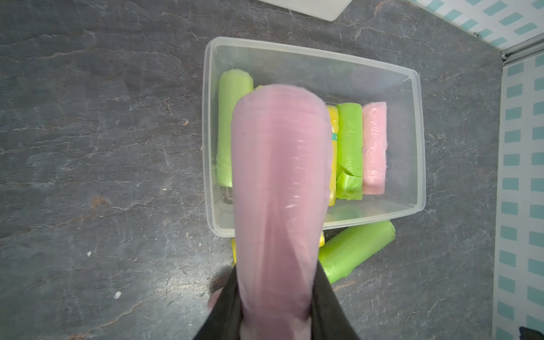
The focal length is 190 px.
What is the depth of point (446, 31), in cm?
43.7
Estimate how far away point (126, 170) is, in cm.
24.5
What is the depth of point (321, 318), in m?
0.07
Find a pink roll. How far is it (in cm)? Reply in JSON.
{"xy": [279, 191], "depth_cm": 6.7}
